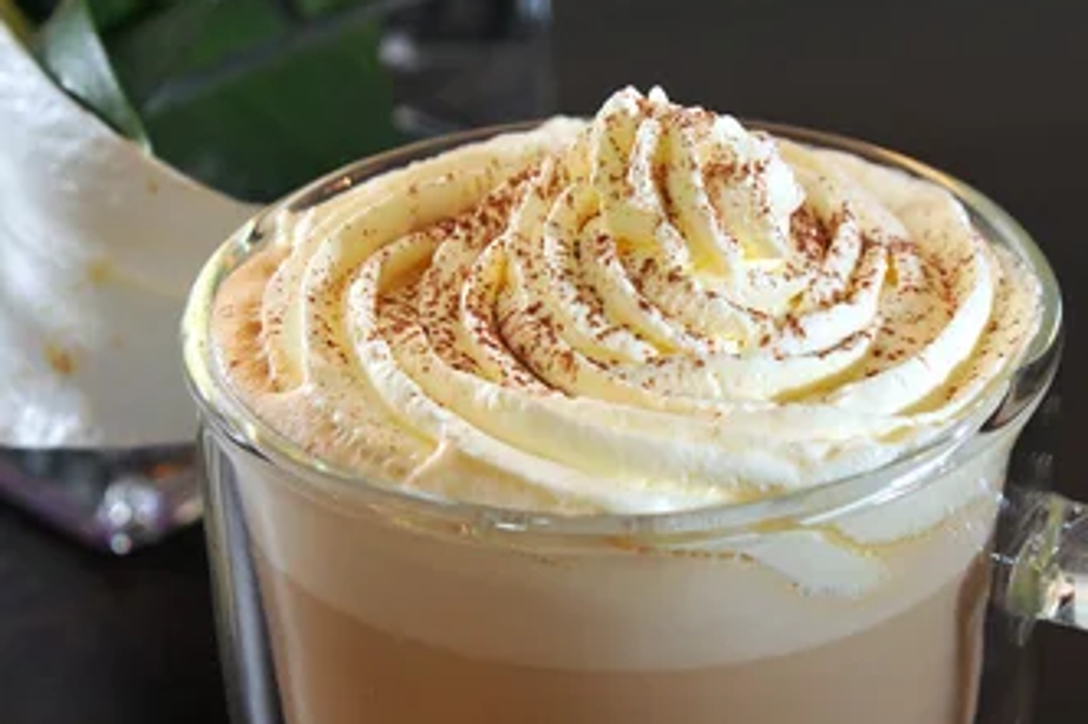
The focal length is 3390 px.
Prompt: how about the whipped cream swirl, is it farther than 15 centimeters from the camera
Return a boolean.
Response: true

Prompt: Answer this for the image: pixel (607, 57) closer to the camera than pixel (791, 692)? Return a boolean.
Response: false

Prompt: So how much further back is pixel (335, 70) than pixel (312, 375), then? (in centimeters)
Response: ~12.5 centimeters

